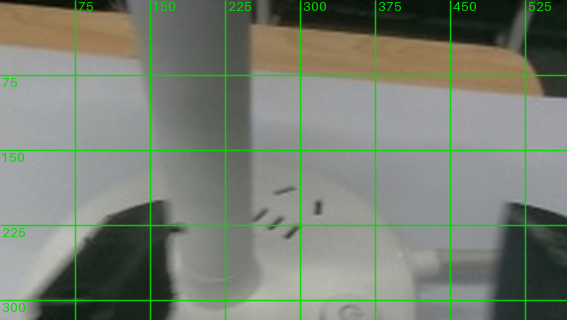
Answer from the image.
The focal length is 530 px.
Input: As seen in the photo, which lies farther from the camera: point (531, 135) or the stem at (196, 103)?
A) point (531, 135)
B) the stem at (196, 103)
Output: A
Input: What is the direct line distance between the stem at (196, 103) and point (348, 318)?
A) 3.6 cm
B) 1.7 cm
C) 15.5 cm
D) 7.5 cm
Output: D
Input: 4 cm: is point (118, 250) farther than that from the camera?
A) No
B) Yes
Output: B
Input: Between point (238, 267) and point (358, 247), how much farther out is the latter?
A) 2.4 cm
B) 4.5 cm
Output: A
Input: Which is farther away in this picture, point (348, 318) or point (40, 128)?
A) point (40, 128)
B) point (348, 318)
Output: A
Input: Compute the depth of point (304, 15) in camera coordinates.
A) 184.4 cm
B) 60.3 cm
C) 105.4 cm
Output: A
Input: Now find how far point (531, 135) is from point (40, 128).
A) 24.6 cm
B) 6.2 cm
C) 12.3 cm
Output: A
